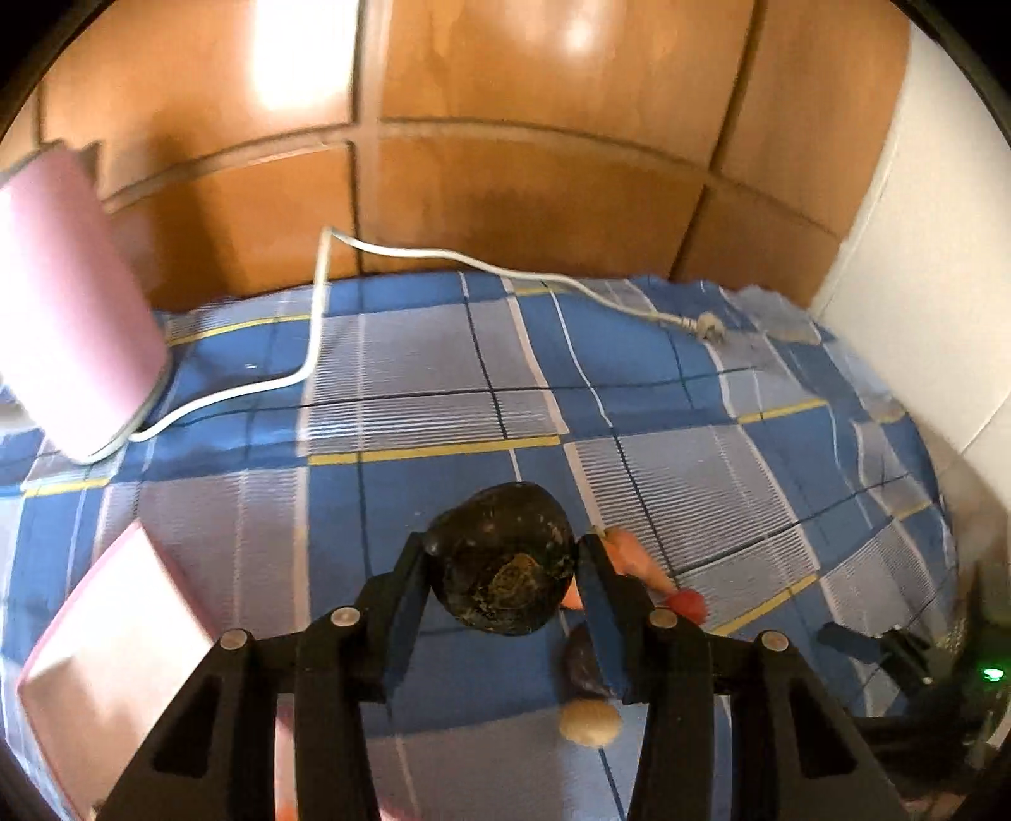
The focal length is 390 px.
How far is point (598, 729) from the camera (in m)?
0.133
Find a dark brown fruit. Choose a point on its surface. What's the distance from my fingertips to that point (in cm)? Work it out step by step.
Where the fingertips would meet: at (501, 541), depth ≈ 13.1 cm
Dark brown fruit: at (500, 551), depth ≈ 10.2 cm
Ahead = object depth - fingertip depth = 10.2 - 13.1 = -2.9 cm
Right of the fingertips ≈ 0.0 cm
Down from the fingertips ≈ -0.5 cm
Total distance = √(ahead² + right² + down²) = √((-2.9)² + 0.0² + (-0.5)²) = 2.9 cm
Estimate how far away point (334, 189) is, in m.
0.280
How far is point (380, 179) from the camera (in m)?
0.288
